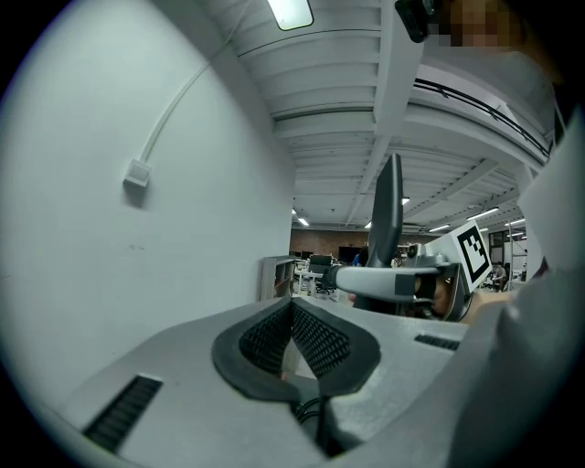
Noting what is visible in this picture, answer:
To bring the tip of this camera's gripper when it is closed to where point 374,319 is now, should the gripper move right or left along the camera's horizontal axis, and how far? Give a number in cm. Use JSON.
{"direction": "right", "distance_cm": 4.1}

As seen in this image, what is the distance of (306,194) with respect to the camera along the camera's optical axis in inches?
144.28

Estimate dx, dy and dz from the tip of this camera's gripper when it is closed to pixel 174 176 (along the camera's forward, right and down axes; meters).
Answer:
(0.378, -0.549, -0.310)

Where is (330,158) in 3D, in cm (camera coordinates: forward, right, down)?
(213.4, 63.6, -126.7)

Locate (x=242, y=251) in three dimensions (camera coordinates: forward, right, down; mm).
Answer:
(1047, -396, 148)

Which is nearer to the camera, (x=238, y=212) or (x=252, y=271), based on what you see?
(x=238, y=212)

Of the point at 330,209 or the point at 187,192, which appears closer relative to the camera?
the point at 187,192

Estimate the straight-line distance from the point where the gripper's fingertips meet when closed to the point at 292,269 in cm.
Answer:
183.9

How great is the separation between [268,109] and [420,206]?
4.824 metres

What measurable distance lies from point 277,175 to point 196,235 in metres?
1.281

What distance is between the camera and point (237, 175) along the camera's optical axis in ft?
3.045

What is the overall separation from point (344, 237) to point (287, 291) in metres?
4.323

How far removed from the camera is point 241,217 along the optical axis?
1.020 metres

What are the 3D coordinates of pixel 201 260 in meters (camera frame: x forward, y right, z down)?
(0.673, -0.503, 0.149)

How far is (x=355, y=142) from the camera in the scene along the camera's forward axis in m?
1.673

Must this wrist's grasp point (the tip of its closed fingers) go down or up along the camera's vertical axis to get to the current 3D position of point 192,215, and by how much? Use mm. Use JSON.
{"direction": "up", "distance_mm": 144}

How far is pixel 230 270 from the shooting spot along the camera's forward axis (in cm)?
90.8

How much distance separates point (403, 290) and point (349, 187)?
340.8 centimetres

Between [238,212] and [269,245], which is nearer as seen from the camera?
[238,212]

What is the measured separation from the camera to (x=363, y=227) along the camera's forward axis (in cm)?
516.8

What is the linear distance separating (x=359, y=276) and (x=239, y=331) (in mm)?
105

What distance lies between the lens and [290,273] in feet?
5.819

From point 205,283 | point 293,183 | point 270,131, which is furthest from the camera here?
point 293,183

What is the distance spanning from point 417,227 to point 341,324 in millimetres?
7037

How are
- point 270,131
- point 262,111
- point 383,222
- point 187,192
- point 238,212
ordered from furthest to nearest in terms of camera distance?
point 270,131 > point 262,111 > point 238,212 > point 187,192 > point 383,222

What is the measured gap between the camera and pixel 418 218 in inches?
168.84

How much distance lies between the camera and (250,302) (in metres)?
1.144
